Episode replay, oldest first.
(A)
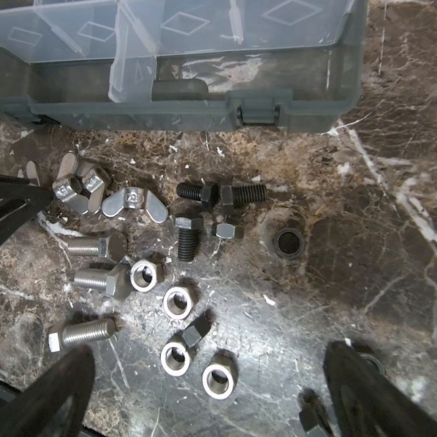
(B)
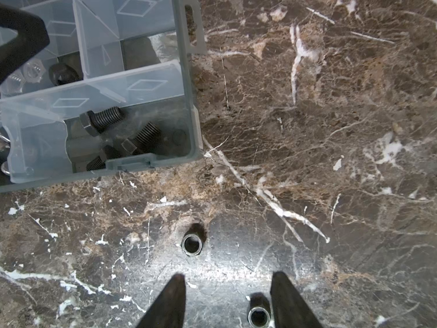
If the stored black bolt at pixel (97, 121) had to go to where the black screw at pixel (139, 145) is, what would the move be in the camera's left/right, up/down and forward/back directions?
4.3 centimetres right; 2.2 centimetres down; 0.4 centimetres back
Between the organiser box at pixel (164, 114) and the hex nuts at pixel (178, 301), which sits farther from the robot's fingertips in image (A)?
the organiser box
